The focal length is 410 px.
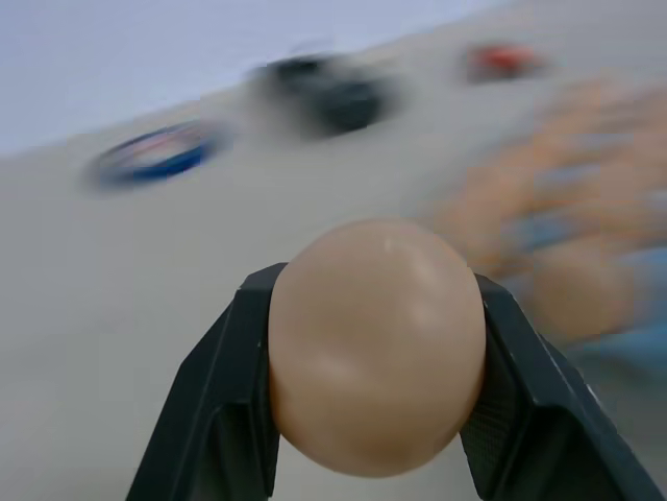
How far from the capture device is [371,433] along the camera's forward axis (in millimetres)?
61

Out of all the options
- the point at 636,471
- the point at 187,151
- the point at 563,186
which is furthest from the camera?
the point at 187,151

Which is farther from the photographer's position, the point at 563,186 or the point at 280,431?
the point at 563,186

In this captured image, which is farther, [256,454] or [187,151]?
[187,151]

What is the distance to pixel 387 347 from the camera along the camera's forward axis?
62 mm

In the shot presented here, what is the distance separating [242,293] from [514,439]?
5.0 cm

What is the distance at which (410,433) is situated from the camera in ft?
0.202

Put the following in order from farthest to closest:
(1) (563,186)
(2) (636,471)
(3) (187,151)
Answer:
(3) (187,151)
(1) (563,186)
(2) (636,471)

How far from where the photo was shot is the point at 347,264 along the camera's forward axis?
0.068 metres

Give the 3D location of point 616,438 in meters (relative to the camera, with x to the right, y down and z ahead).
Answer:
(0.041, 0.027, 0.059)

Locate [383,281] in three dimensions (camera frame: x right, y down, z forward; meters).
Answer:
(0.008, 0.005, 0.066)

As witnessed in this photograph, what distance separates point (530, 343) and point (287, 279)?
4.2 centimetres

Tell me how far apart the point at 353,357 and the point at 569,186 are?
0.204 m

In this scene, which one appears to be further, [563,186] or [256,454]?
[563,186]

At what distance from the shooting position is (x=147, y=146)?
18.13 inches

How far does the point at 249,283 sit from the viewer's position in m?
0.078

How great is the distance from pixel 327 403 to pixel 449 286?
0.088 feet

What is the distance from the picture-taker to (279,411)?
0.215 ft

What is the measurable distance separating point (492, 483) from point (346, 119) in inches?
14.35

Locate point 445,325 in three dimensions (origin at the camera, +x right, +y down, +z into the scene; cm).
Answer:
(1.7, 1.1, 6.4)

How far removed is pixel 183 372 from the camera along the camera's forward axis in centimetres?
6.2

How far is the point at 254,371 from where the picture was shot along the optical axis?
0.060m
